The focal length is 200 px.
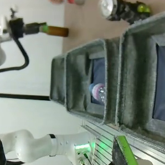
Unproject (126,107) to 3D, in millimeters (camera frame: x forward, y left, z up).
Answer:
(427, -96, -52)

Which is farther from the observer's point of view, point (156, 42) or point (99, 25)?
point (99, 25)

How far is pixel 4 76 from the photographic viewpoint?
1394 millimetres

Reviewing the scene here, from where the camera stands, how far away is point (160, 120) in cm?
40.5

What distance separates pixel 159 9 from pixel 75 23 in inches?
23.30

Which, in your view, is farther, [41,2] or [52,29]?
[41,2]

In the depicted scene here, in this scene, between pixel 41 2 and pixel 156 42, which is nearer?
pixel 156 42

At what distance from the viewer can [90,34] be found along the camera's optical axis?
80.8 cm

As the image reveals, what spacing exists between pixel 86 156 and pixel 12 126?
2.459 ft

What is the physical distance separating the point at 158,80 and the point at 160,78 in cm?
1.0

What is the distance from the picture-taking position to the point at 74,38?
0.982 metres

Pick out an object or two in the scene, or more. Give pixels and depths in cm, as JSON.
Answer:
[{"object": "basket", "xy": [141, 78], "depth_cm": 44.0}]

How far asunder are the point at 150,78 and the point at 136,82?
3.7cm

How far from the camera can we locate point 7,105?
1.387 meters

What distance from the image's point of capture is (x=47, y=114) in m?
1.503

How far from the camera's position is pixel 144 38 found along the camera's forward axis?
0.437 metres

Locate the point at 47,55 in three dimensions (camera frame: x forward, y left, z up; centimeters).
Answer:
(153.6, 27.0, 21.3)

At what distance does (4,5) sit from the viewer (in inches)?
58.31
